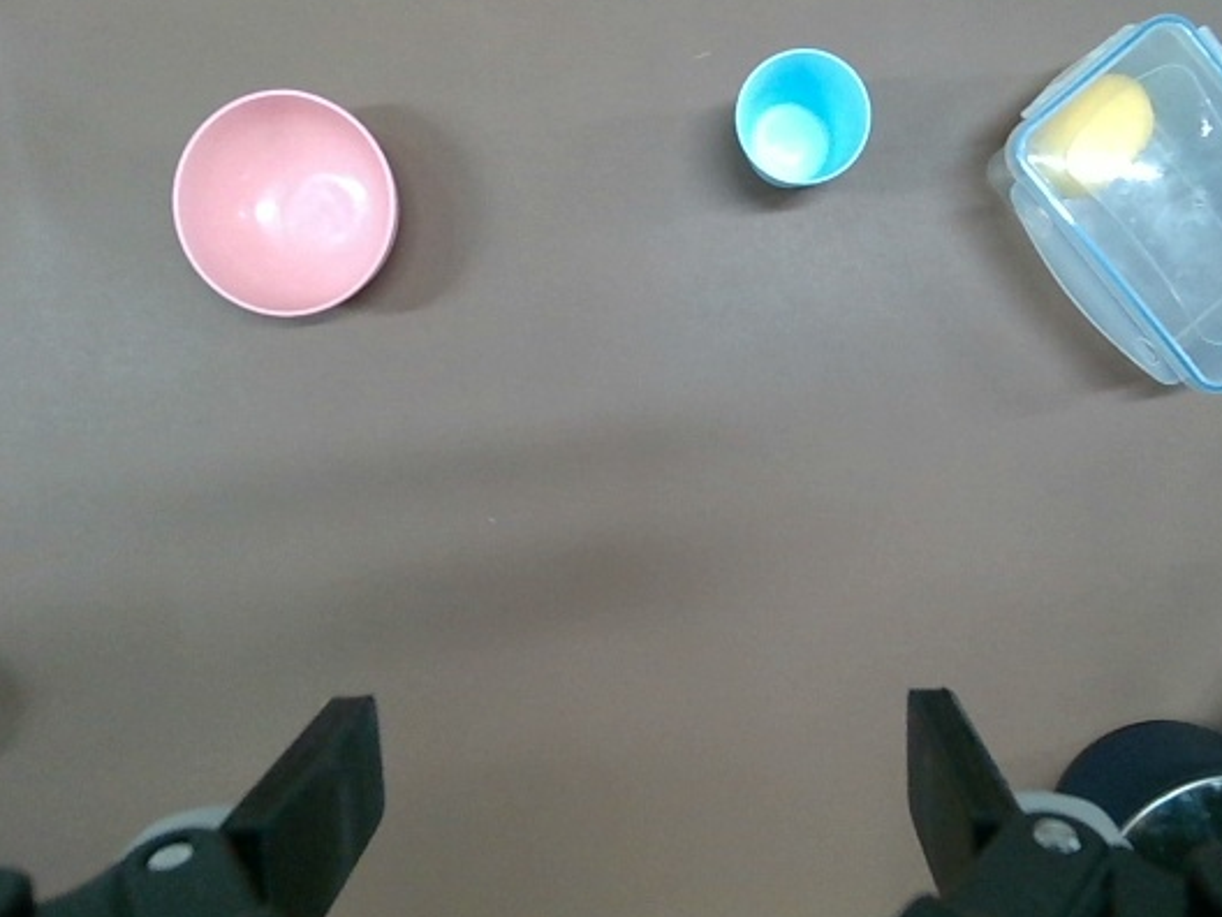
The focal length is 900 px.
The real width of the pink bowl is roughly 131 millimeters.
